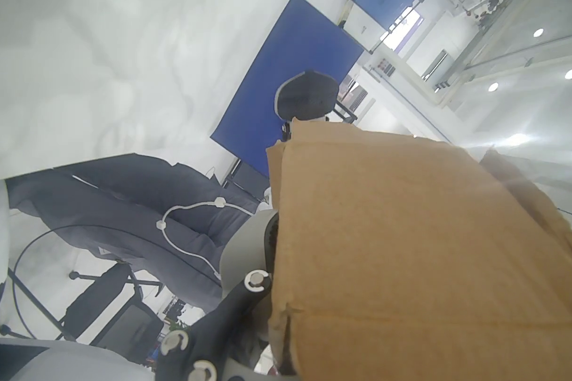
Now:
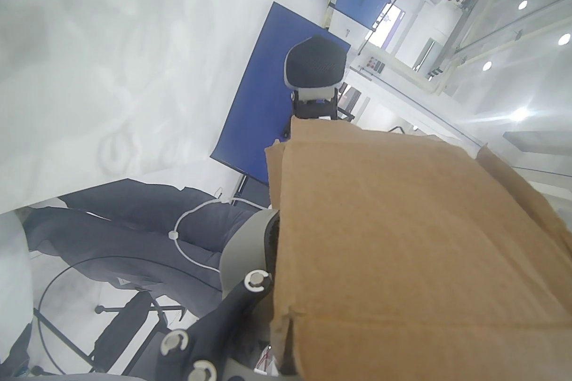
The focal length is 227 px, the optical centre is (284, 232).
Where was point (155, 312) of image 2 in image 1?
[131, 285]
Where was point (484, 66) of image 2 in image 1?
[490, 86]
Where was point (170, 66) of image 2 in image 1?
[180, 47]
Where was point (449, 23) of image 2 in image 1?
[464, 38]
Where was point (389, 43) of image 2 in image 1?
[402, 47]
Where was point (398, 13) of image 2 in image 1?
[417, 19]
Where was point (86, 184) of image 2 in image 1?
[82, 157]
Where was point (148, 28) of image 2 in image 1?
[164, 9]
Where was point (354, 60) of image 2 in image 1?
[365, 60]
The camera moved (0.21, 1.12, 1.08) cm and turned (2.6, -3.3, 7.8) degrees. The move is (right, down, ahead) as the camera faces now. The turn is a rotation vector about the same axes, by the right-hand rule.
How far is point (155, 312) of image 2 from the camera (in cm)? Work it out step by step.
Match in image 1: (131, 285)
Lens distortion: small
Corrected for the turn = (131, 285) rotated by (-2.6, 3.3, -7.8) degrees = (156, 313)
Parallax in x = 156 - 155 = 1 px, too small to triangulate
Estimated depth: about 158.8 cm
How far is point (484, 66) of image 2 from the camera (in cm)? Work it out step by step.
Match in image 1: (490, 86)
Lens distortion: too large to triangulate
Estimated depth: about 425.2 cm
